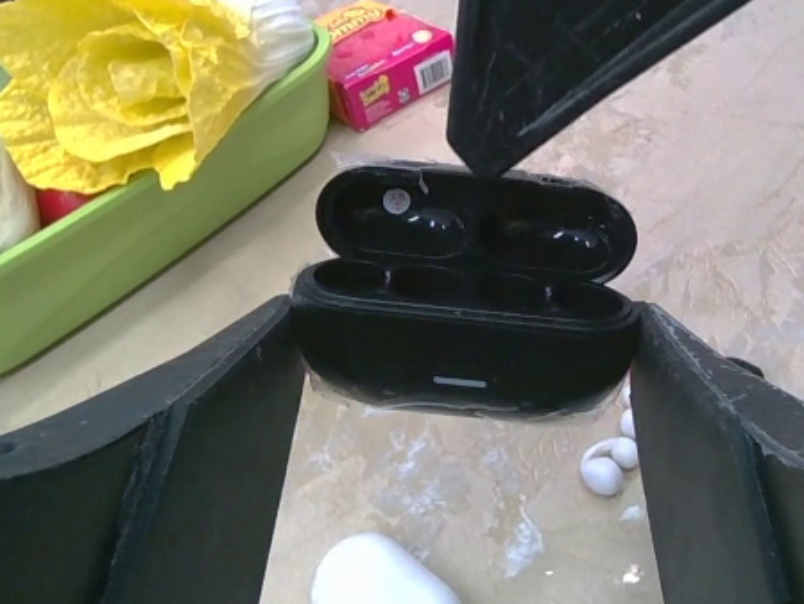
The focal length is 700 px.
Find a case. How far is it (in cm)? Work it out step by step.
Location: (464, 300)
Opposite edges: (299, 274), (636, 308)
Size in pixels = sqrt((636 - 299)**2 + (308 - 274)**2) = 339 px
Actual size ~ 6.4 cm
Depth = focal length * actual size / size in pixels = 700 * 6.4 / 339 = 13.2 cm
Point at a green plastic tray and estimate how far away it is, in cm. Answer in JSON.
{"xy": [11, 309], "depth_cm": 37.2}
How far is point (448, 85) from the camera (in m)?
0.588
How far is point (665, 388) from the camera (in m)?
0.119
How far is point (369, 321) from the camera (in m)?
0.125
